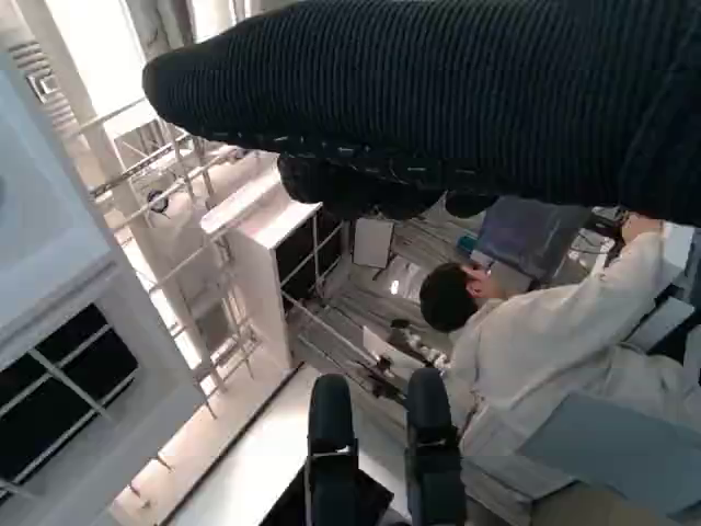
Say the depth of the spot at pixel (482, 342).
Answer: About 104cm
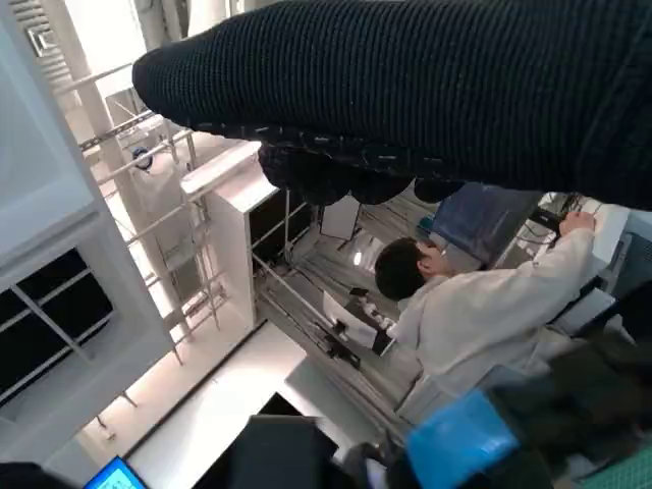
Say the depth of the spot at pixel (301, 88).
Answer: About 7cm
